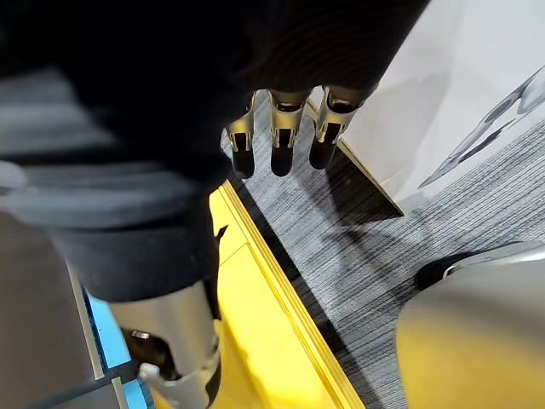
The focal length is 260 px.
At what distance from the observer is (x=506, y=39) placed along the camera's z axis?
0.437 feet

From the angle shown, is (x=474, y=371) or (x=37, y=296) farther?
(x=37, y=296)

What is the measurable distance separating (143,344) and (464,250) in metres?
0.570

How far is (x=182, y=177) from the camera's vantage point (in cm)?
5.0

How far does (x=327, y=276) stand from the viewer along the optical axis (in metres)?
0.594

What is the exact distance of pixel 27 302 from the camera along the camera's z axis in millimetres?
709

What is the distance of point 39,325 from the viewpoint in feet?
2.288

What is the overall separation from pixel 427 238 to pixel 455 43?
465 mm

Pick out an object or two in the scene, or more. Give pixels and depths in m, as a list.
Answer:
- grey floor (366, 247): 0.551 m

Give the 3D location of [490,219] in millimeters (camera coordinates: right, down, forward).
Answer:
(401, 11, 455)

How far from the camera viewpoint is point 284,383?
16.15 inches

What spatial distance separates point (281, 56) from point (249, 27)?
1.4 centimetres

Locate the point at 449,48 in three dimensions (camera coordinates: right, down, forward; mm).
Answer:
(83, -74, 114)

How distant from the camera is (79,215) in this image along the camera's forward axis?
4.5cm

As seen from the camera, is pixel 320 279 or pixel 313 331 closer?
pixel 313 331

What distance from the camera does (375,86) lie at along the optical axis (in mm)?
82

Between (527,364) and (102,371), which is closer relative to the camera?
(527,364)

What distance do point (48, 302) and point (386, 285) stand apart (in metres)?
0.932
